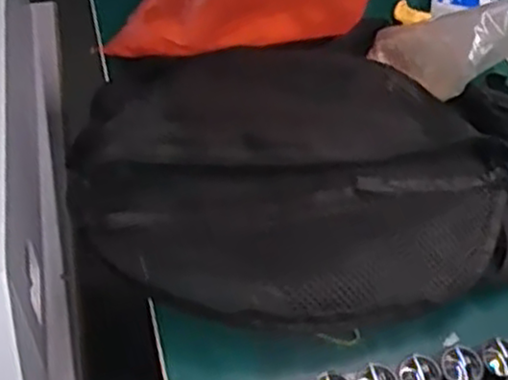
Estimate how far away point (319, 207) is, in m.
0.481
